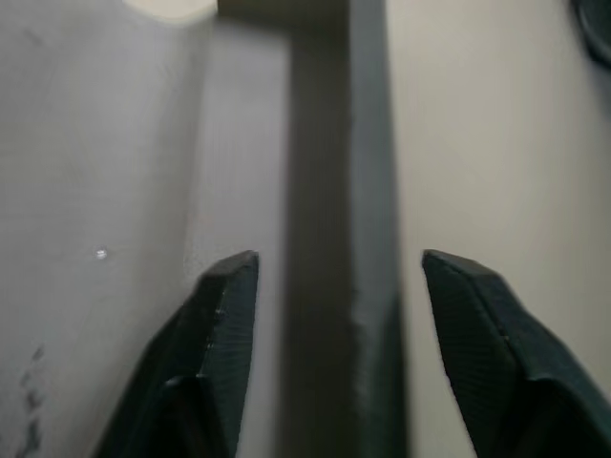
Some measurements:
Query: The spot at (284, 322) vs the spot at (478, 348): is the first one farther from the camera? Return a boolean.
Result: True
Query: what depth is the spot at (8, 252) at
I need it in metres. Just the number.
Result: 0.103
Query: In this photo, does the spot at (216, 188) lie less than 0.06 m from the point the shot was taken from? Return a boolean.
Result: False
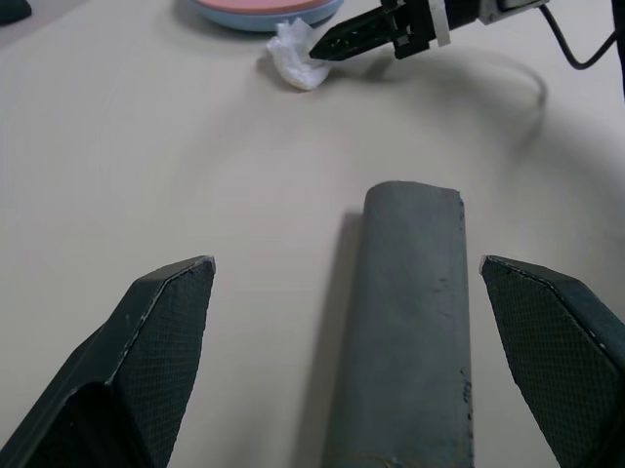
Query: The spot at (566, 424) vs the spot at (364, 438): is the first one farther from the camera? Return a boolean.
Result: False
Query: what depth is the spot at (461, 74) at
I need it in metres. Just the number.
Result: 0.355
Query: In this photo, does the spot at (395, 443) lie less than 0.07 m from the point the shot was taken from? Return a boolean.
Result: False
